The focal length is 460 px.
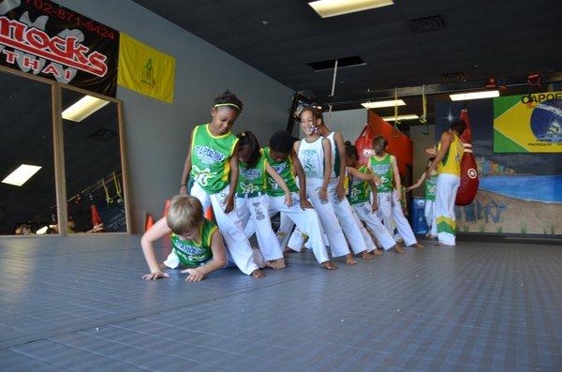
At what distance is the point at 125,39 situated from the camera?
7.22 meters

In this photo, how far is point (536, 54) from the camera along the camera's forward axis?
9.33 metres

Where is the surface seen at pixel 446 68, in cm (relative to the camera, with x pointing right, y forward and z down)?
(372, 1029, -263)

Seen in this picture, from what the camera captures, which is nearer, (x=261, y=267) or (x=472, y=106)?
(x=261, y=267)

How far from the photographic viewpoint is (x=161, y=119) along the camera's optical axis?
312 inches

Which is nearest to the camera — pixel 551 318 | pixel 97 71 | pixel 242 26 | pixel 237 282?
pixel 551 318

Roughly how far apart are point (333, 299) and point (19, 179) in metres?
4.89

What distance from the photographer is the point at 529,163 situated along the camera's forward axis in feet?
28.6

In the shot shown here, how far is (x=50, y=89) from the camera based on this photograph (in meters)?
6.11

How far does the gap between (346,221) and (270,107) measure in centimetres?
741

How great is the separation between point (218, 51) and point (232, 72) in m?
0.59

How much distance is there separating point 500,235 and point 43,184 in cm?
804

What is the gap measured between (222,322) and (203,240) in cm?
98

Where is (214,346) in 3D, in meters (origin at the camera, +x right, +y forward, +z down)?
(-0.20, 1.41, 0.49)

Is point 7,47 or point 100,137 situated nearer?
point 7,47

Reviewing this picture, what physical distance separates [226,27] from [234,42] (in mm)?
710

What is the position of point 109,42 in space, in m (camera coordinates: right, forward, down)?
(-2.60, 6.93, -2.17)

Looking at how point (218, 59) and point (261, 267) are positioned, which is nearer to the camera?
point (261, 267)

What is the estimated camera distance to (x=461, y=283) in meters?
2.90

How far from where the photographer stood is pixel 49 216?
19.2ft

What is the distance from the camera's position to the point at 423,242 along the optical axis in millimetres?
7344

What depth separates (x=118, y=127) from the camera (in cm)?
706

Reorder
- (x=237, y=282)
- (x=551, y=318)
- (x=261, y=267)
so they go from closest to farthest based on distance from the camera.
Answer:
(x=551, y=318), (x=237, y=282), (x=261, y=267)
